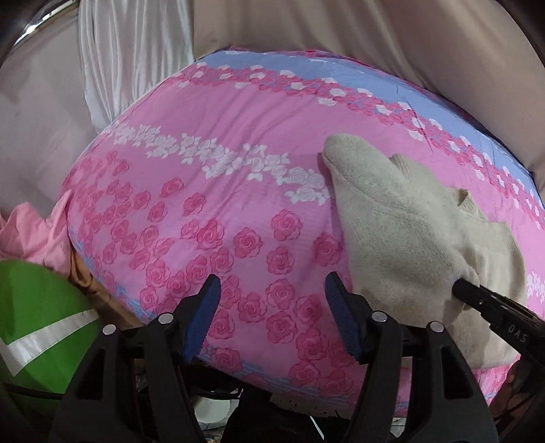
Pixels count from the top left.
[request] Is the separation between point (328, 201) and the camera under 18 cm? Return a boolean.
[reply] False
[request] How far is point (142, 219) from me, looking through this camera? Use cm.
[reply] 25.1 cm.
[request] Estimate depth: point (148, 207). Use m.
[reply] 0.259 m.
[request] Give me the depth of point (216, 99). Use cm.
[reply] 36.8 cm.
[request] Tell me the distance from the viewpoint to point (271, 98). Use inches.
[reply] 14.2 in.
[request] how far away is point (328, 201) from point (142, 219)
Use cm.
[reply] 25.2 cm.
